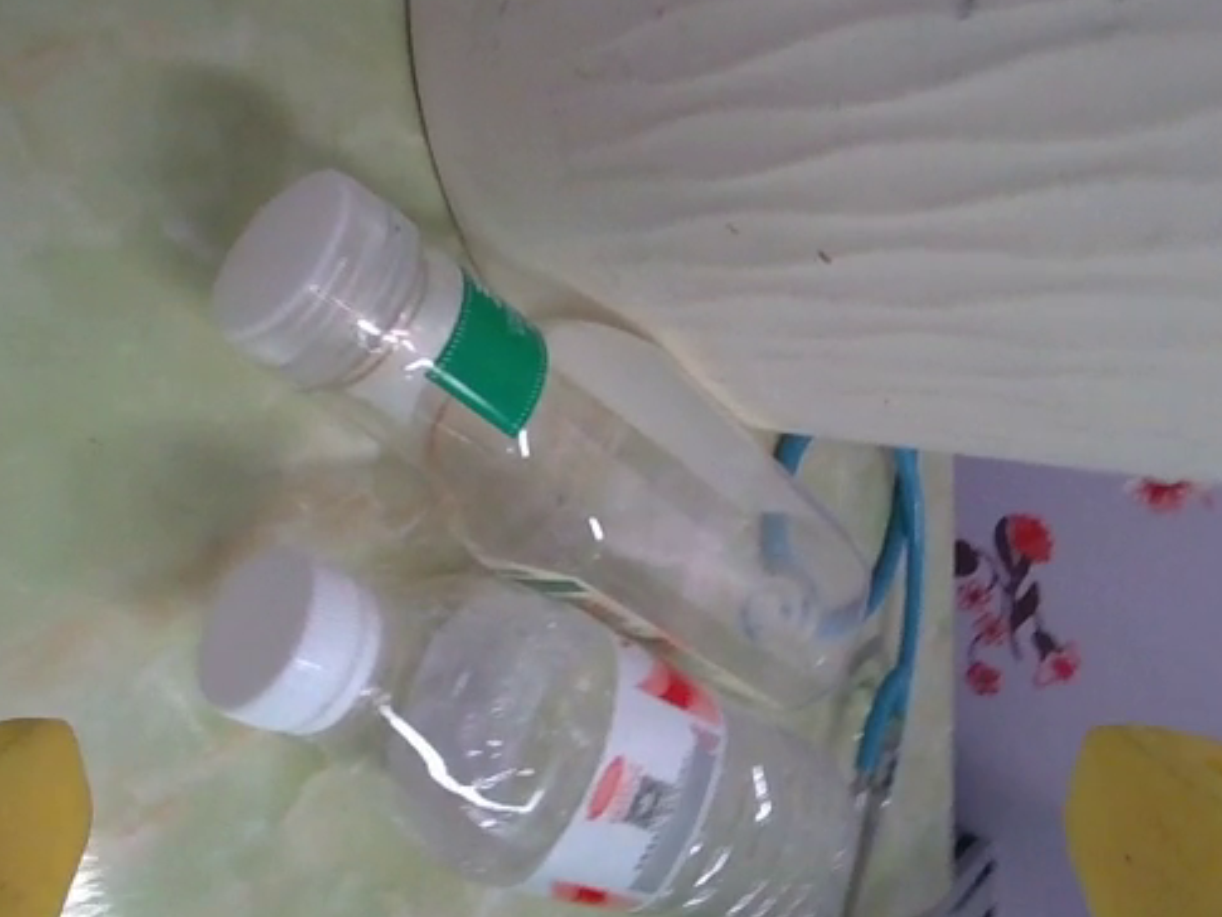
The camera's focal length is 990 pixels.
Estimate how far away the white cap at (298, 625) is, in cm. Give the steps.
Physical size ≈ 2.9 cm
Edge pixels: (263, 727), (320, 565)
Size in pixels = √((320 − 263)² + (727 − 565)²) = 172 px
Distance from the camera = focal length × physical size ÷ size in pixels = 990 × 2.9 ÷ 172 = 16.7 cm
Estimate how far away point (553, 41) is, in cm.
21.1
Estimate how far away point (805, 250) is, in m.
0.194
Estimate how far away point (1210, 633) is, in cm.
53.5
